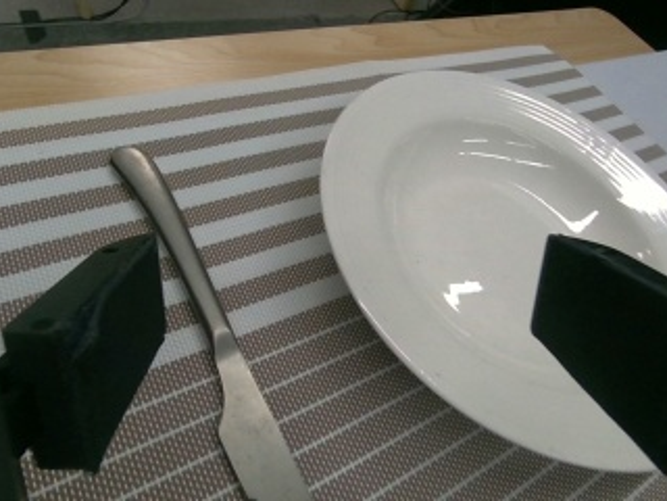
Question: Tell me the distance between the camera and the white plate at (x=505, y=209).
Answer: The depth is 263 mm.

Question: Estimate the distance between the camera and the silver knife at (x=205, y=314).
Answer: Approximately 179 mm.

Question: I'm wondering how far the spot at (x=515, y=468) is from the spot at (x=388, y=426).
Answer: Looks like 56 mm.

